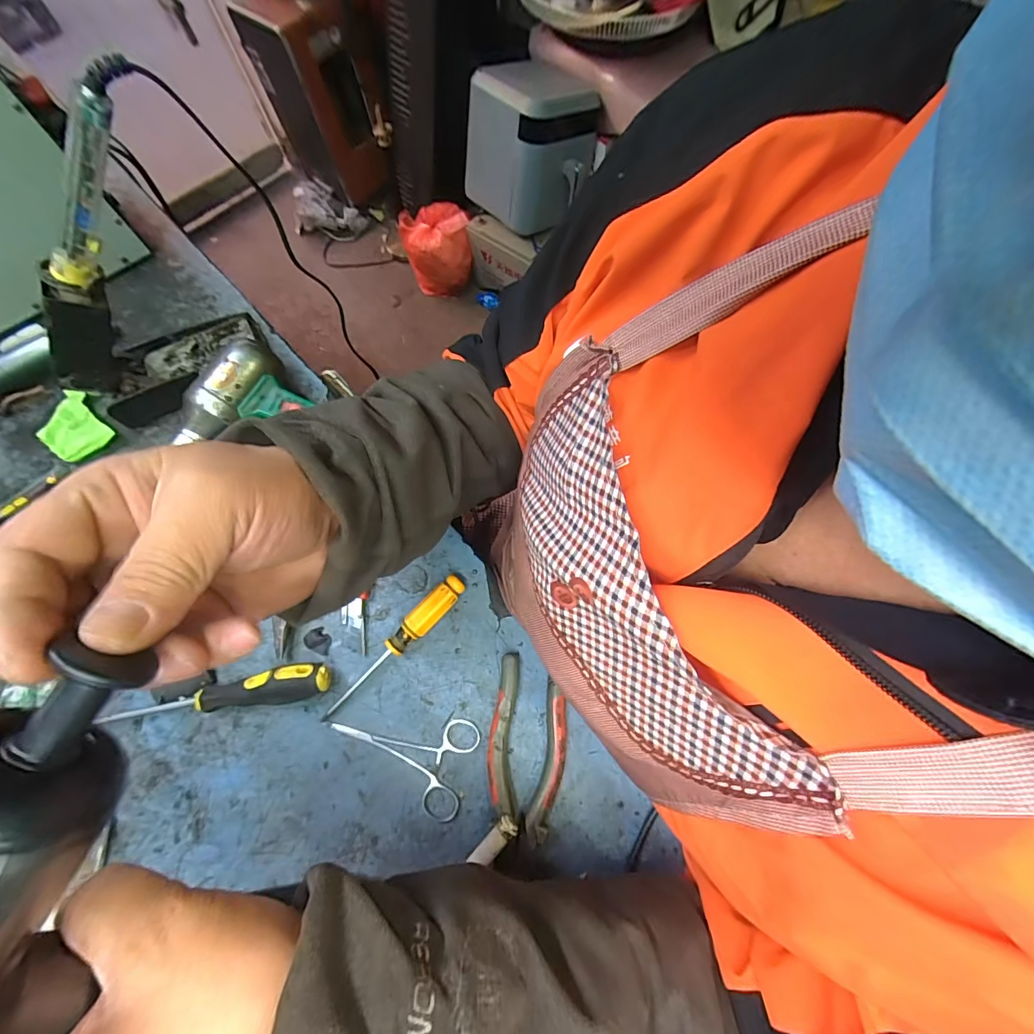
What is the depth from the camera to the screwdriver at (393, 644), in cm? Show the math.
Opposite edges: (322, 719), (461, 580)
Physical size parallel to the image plane ≈ 16.4 cm
Size in the image = sqrt((461 - 322)^2 + (719 - 580)^2) = 197 px
Focal length ≈ 450 px
Distance = focal length * physical size / size in the image = 450 * 16.4 / 197 = 37.5 cm
